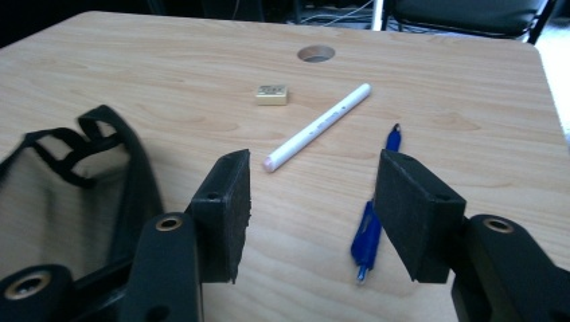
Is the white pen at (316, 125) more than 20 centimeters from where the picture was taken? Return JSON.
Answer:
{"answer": true}
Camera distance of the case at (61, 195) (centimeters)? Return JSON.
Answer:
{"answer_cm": 25.1}
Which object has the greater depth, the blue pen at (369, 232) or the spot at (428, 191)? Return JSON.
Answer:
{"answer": "blue pen at (369, 232)"}
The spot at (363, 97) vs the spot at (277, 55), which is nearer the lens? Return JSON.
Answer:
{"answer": "spot at (363, 97)"}
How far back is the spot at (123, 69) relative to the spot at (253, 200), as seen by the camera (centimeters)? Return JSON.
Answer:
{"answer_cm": 18.5}
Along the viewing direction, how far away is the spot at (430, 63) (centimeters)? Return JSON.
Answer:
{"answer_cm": 34.0}
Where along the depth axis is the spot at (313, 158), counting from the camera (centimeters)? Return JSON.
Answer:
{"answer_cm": 25.1}
